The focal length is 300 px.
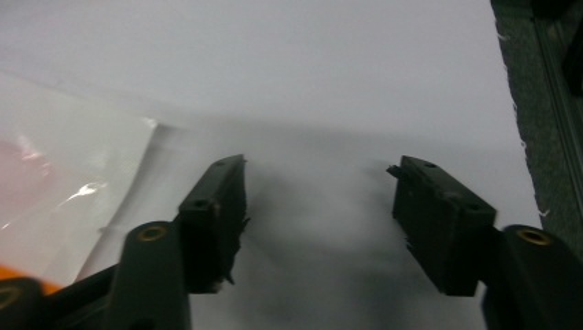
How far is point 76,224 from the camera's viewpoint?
0.11 meters

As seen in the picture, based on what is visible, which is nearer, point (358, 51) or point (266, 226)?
point (266, 226)

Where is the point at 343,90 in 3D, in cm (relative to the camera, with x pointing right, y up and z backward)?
(2.4, 3.4, -13.8)

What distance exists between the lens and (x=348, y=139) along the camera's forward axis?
0.13 m

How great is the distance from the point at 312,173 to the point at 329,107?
1.30 inches

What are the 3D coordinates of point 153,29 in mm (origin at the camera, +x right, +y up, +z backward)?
(-70, 69, -151)

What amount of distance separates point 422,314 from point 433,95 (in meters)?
0.09

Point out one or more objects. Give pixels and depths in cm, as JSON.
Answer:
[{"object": "snack bag", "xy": [62, 179], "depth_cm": 11.8}]

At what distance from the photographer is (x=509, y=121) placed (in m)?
0.13

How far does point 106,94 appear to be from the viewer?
0.437ft

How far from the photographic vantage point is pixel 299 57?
0.480 ft

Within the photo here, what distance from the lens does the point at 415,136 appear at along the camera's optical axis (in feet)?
0.42

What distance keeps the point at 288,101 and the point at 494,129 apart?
3.65 inches

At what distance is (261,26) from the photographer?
154mm

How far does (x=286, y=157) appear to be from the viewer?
12.5cm

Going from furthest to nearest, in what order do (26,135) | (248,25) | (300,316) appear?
(248,25) > (26,135) > (300,316)

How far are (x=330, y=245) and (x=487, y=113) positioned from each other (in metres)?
0.10

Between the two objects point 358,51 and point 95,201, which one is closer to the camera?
point 95,201
